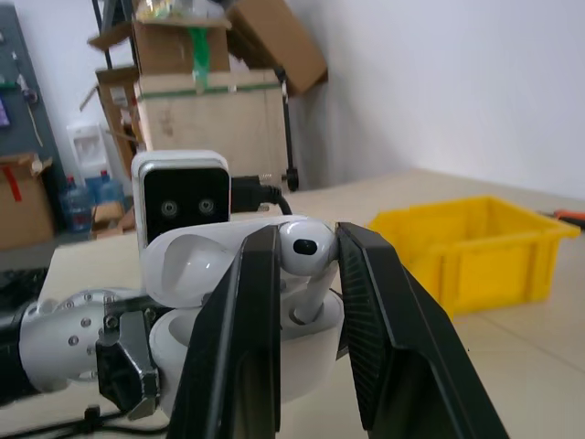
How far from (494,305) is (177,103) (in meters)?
0.771

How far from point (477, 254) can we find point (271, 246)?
0.312 meters

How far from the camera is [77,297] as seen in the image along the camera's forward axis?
0.745ft

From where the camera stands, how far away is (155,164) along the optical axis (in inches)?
6.61

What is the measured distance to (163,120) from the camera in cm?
85.1

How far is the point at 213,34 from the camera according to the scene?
2.841 feet

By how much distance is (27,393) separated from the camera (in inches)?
8.65

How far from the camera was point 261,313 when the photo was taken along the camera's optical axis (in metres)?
0.063

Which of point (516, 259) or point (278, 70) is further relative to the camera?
point (278, 70)

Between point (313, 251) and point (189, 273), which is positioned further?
point (189, 273)

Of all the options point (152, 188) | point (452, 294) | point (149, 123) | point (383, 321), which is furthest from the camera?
point (149, 123)

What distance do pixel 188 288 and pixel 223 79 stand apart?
85.0cm

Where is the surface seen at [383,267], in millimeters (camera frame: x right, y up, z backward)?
(19, -9, -72)

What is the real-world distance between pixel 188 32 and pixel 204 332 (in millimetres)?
940

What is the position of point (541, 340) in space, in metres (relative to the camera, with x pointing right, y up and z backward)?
(0.219, -0.103, -0.308)

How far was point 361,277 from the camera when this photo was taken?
0.074 m

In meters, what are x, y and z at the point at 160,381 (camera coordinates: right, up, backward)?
(-0.040, -0.051, -0.115)

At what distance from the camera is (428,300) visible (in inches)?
2.62

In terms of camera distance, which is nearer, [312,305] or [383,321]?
[383,321]

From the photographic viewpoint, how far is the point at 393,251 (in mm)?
77

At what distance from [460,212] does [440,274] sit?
0.147 metres

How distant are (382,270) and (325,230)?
0.026m

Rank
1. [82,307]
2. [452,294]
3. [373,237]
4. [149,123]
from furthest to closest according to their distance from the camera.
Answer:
[149,123] → [452,294] → [82,307] → [373,237]
